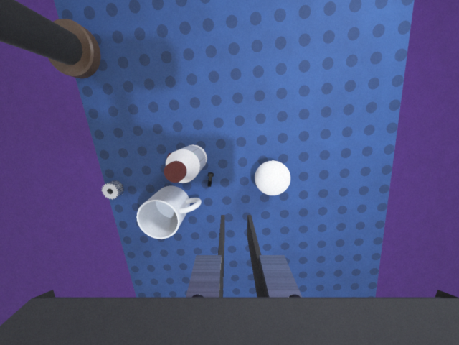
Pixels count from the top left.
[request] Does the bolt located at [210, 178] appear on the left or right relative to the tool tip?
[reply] Left, I think.
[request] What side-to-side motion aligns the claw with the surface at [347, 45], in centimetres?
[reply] That's 20.4 cm to the right.
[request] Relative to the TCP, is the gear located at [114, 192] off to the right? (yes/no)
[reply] No
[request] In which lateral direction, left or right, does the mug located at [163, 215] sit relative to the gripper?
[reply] Should be left.
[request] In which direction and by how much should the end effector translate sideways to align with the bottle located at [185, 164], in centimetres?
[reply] My estimate is 7.1 cm to the left.
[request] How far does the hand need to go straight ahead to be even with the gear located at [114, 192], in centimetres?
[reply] The gear located at [114, 192]: 22.9 cm.
